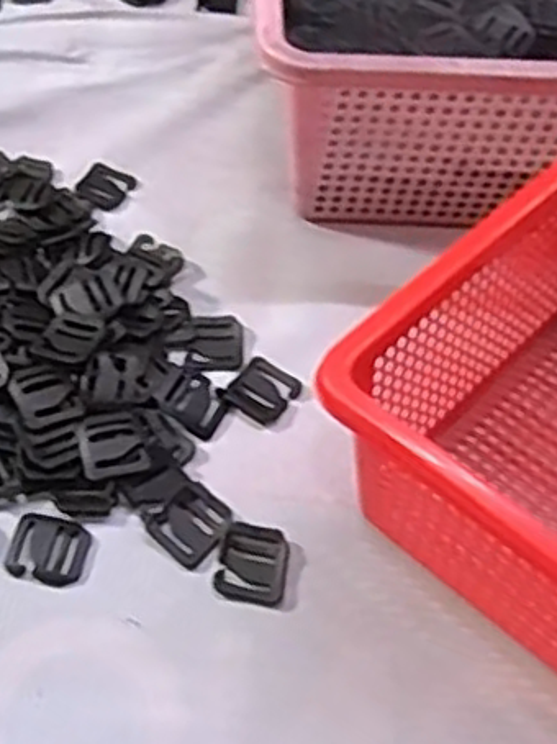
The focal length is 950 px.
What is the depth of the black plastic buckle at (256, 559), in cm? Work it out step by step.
Endpoints: (261, 526), (245, 603)
True size: about 3.5 cm
Apparent size = sqrt((261 - 245)^2 + (603 - 526)^2) = 79 px
Distance = focal length * true size / apparent size = 950 * 3.5 / 79 = 42.1 cm
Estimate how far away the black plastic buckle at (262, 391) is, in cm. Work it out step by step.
Endpoints: (281, 369), (243, 414)
True size: about 3.0 cm
Apparent size = sqrt((281 - 243)^2 + (414 - 369)^2) = 59 px
Distance = focal length * true size / apparent size = 950 * 3.0 / 59 = 48.3 cm
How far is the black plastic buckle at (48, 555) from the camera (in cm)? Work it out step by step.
Endpoints: (10, 540), (87, 559)
True size: about 3.5 cm
Apparent size = sqrt((87 - 10)^2 + (559 - 540)^2) = 79 px
Distance = focal length * true size / apparent size = 950 * 3.5 / 79 = 42.1 cm
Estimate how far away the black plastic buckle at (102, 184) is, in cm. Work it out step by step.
Endpoints: (124, 172), (93, 207)
True size: about 2.9 cm
Apparent size = sqrt((124 - 93)^2 + (207 - 172)^2) = 47 px
Distance = focal length * true size / apparent size = 950 * 2.9 / 47 = 58.6 cm
